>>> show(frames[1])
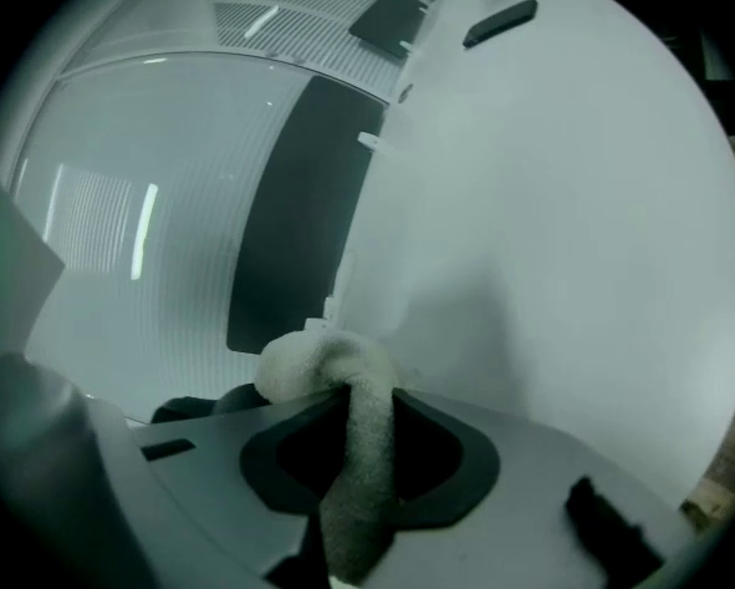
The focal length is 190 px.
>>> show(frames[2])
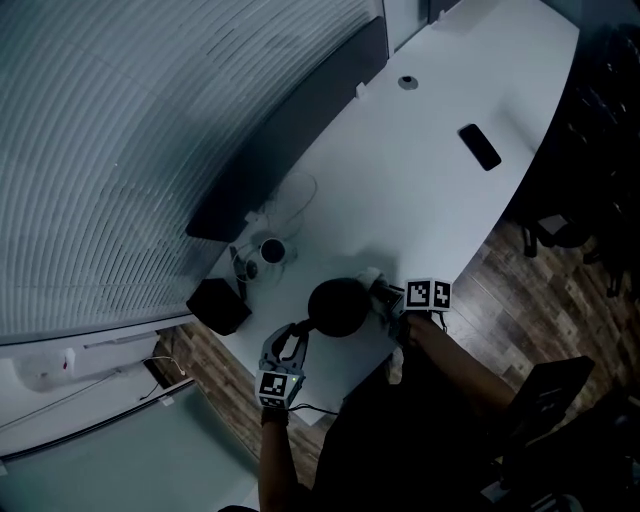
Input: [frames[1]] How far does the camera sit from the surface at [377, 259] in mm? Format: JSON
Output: {"answer_mm": 311}
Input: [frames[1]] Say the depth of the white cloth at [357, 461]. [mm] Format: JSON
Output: {"answer_mm": 80}
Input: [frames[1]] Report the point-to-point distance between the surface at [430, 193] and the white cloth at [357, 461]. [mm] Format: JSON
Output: {"answer_mm": 268}
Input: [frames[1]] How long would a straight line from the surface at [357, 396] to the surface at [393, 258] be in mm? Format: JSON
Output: {"answer_mm": 206}
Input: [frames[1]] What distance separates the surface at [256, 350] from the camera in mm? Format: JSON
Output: {"answer_mm": 450}
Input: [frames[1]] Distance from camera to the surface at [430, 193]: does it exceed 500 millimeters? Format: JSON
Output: {"answer": false}
